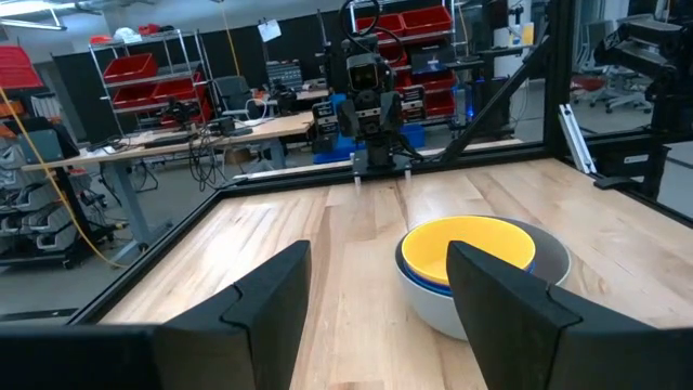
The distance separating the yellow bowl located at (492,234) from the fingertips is 0.286 m.
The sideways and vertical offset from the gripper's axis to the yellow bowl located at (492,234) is 0.136 m to the right and 0.103 m down.
